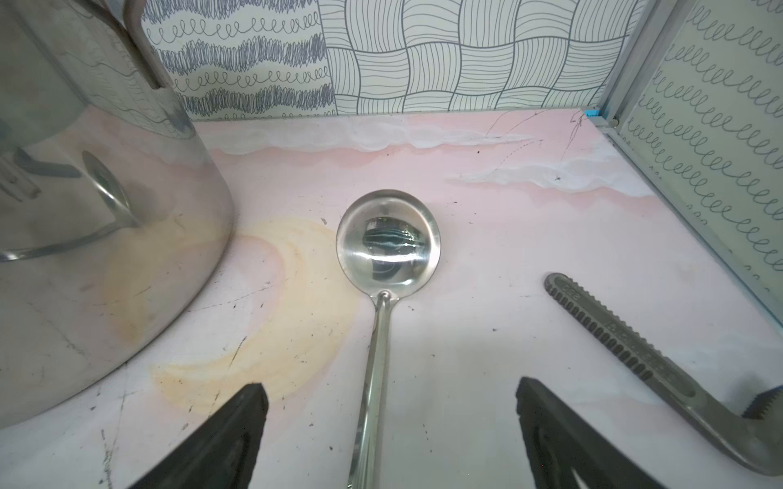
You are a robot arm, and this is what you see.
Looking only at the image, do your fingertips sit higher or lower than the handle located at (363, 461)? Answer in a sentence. In the image, the fingertips appear higher than the handle located at (363, 461).
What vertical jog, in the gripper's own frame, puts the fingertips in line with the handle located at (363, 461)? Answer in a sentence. On the wrist cam picture, the handle located at (363, 461) is away from where the fingers aim, vertically, by 7.1 centimeters down.
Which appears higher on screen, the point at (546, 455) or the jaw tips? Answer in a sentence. The jaw tips are higher in the image.
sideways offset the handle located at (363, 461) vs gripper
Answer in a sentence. The lateral move that lines the hand up with the handle located at (363, 461) is 1.3 centimeters left.
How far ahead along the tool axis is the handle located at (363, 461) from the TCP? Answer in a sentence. Along the gripper's pointing direction, the handle located at (363, 461) lies ahead of the fingertips by 1.6 centimeters.
